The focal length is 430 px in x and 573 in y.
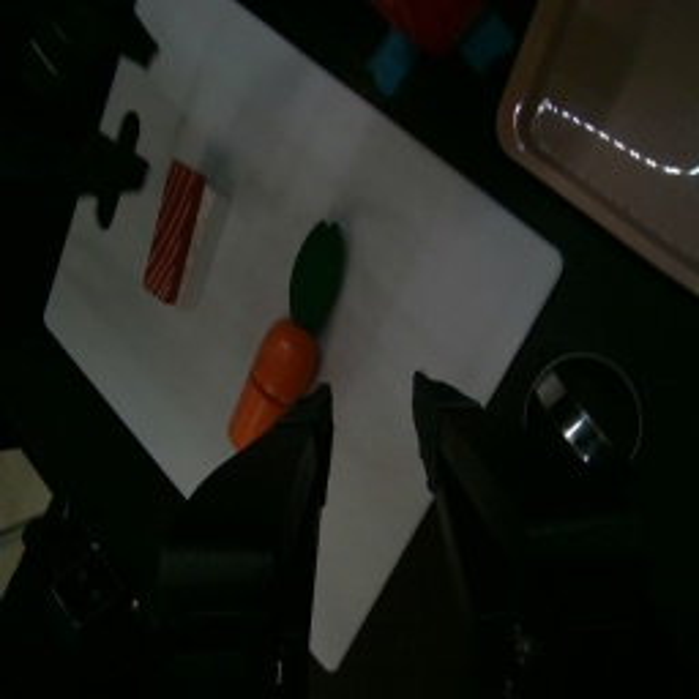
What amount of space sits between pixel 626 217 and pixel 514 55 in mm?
98

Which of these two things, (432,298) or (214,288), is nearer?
(432,298)

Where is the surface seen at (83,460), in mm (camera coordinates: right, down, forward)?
(-262, 80, 418)

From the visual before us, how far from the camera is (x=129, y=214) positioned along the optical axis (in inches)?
14.86

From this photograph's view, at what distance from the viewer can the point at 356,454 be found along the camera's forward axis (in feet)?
1.001

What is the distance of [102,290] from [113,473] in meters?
0.129

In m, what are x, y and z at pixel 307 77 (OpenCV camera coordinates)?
(-0.030, -0.148, 0.308)

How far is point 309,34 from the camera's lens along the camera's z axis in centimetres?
30.9

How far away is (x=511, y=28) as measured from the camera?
0.258m

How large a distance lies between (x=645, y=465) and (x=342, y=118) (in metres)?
0.250

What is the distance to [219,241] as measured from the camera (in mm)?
341

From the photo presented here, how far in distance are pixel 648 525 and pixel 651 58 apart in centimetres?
19.5

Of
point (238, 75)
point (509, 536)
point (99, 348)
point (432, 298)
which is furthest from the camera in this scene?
point (99, 348)

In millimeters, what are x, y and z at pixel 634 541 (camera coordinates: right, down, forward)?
(48, 24, 71)

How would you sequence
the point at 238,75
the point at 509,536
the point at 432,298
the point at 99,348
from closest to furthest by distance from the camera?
the point at 509,536, the point at 432,298, the point at 238,75, the point at 99,348

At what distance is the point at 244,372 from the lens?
1.108ft

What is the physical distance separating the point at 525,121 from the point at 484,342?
0.102 meters

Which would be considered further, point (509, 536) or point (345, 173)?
point (345, 173)

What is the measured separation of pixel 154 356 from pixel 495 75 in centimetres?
31.2

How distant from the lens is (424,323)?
0.283 metres

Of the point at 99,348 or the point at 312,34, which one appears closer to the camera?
the point at 312,34

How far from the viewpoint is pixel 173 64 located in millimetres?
353

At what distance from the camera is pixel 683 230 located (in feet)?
0.753
